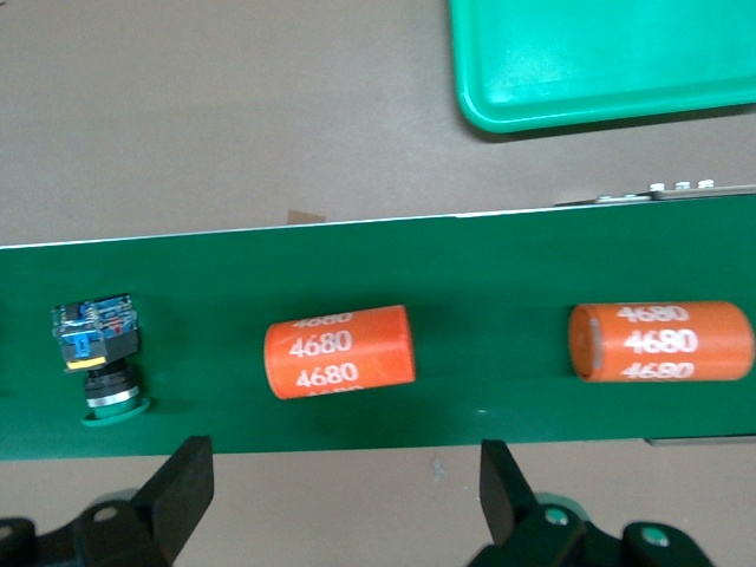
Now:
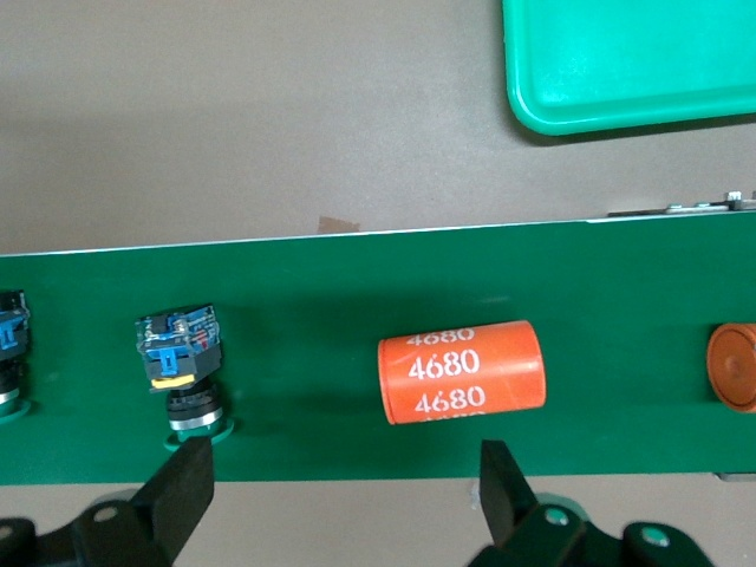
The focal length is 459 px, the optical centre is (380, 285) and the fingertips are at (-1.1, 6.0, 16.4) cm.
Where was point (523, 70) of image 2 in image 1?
[471, 73]
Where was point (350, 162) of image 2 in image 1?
[315, 159]
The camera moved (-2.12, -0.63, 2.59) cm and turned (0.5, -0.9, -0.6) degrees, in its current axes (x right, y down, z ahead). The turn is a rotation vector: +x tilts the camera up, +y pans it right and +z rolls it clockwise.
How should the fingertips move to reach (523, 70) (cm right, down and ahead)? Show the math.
Same point in image 1: (471, 73)
Lens distortion: small
Without the rotation = (471, 73) rotated by (-0.5, 0.9, 0.6) degrees = (480, 78)
Disparity in x = 480 − 523 = -43 px
Pixels from centre = 480 − 380 = 100 px
Depth = (focal length × move right − pixels from centre × move ahead) / disparity = (459 × (-2.12) − 100 × 2.59) / (-43) = (-973.08 − 259) / (-43) = -1232.08 / (-43) = 28.7 cm
Right of the camera ≈ 9.0 cm
Down from the camera ≈ -13.6 cm
Offset = (right, down, depth) − fingertips = (9.0, -13.6, 28.7) − (-1.1, 6.0, 16.4) = (10.1, -19.6, 12.3) cm
Between the fingers? no
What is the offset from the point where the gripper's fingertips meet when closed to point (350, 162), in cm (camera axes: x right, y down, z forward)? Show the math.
Same point in image 1: (315, 159)
Lens distortion: small
Without the rotation = (315, 159) rotated by (-0.5, 0.9, 0.6) degrees = (324, 163)
Disparity in x = 324 − 350 = -26 px
Pixels from centre = 324 − 380 = -56 px
Depth = (focal length × move right − pixels from centre × move ahead) / disparity = (459 × (-2.12) − (-56) × 2.59) / (-26) = (-973.08 − (-145.04)) / (-26) = -828.04 / (-26) = 31.8 cm
Right of the camera = (x − centre x) × depth / focal length = (350 − 380) × 31.8 / 459 = -2.1 cm
Down from the camera = (y − centre y) × depth / focal length = (162 − 285) × 31.8 / 459 = -8.5 cm
Offset = (right, down, depth) − fingertips = (-2.1, -8.5, 31.8) − (-1.1, 6.0, 16.4) = (-1.0, -14.5, 15.4) cm
Between the fingers? no
